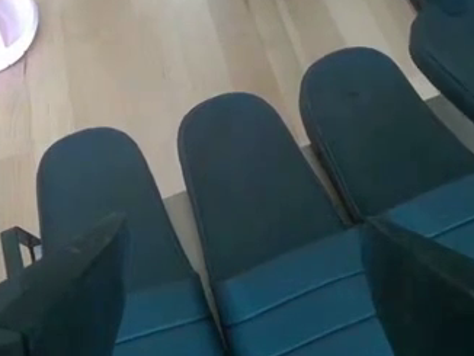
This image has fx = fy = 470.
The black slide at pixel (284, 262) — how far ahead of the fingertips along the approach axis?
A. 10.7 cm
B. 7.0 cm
A
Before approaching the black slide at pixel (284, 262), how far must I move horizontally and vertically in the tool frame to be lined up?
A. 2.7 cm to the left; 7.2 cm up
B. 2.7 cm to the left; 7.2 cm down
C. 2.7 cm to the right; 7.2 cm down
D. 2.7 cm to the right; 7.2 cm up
C
